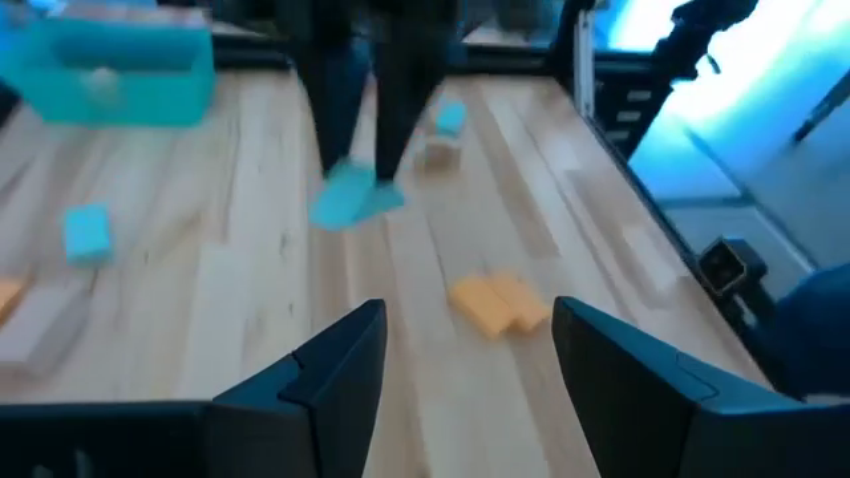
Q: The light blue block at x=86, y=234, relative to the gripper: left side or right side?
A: Left.
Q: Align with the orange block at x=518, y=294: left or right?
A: Right.
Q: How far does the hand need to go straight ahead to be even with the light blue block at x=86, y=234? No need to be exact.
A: 26 cm.
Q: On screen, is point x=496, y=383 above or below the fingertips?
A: Below.
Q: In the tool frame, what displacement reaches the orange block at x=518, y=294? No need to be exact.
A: Right: 7 cm; down: 12 cm; forward: 26 cm.
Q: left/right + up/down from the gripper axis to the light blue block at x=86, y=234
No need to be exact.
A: Left: 31 cm; down: 6 cm.
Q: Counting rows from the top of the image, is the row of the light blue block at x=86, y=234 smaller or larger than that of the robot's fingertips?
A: Smaller.
